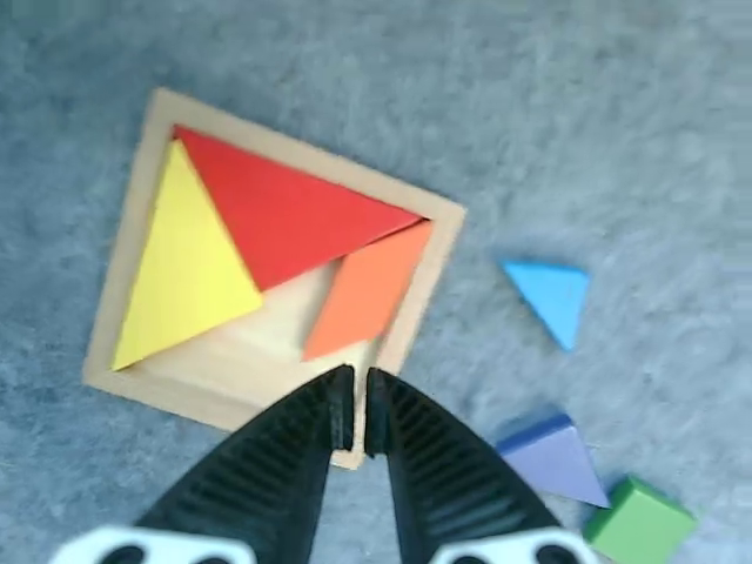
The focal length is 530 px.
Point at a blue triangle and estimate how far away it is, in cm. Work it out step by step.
Location: (549, 296)
Edge pixels: (533, 308), (583, 270)
Span in the image = √((583 − 533)² + (308 − 270)²) = 63 px
True span ≈ 2.4 cm
Depth = focal length × true span ÷ span in the image = 530 × 2.4 ÷ 63 = 20.2 cm
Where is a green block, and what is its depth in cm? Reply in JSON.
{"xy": [639, 523], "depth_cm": 23.3}
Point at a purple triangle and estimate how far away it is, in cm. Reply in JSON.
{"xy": [552, 457], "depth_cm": 22.7}
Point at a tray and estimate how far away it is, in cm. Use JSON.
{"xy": [252, 353], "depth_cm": 22.4}
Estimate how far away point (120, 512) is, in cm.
24.4
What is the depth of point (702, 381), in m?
0.225
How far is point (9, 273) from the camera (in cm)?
21.6
